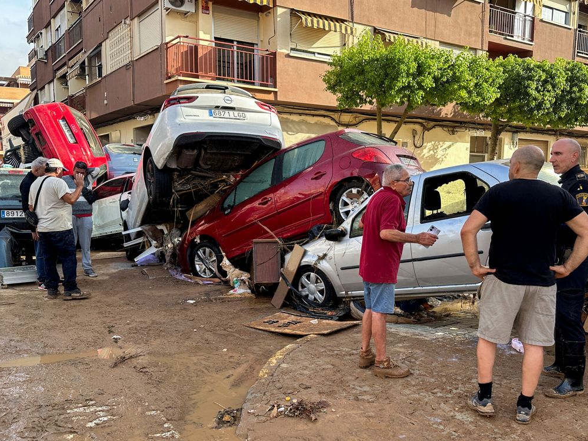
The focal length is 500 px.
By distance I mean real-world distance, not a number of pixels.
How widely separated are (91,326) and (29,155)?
9261 millimetres

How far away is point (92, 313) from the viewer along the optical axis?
232 inches

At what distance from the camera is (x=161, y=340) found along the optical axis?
486cm

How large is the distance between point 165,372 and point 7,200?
237 inches

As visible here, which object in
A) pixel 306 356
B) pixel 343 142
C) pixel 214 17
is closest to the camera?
pixel 306 356

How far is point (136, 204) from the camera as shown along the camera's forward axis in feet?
27.8

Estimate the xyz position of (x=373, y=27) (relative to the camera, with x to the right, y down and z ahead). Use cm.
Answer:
(271, -658, 1695)

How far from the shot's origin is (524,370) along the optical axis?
9.27 ft

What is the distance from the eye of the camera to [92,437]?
9.85 feet

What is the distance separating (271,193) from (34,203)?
2.88 meters

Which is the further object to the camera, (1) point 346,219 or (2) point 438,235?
(1) point 346,219

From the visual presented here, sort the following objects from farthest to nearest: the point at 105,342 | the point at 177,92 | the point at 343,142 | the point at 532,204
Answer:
the point at 177,92
the point at 343,142
the point at 105,342
the point at 532,204

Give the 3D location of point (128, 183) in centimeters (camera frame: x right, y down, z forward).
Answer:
(-342, -76, 1068)

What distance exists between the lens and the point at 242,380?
3.89 m

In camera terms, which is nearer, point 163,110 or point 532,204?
point 532,204

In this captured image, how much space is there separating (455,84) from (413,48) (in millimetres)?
1637

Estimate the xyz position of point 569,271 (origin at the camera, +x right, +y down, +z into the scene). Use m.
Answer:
(1.58, 0.29, 2.75)

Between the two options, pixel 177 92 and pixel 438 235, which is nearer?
pixel 438 235

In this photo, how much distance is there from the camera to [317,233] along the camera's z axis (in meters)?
6.05

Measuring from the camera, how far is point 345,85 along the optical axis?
13.9 meters

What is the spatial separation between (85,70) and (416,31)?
1516cm

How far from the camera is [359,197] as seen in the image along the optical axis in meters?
6.07

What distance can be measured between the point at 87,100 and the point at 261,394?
73.9 feet
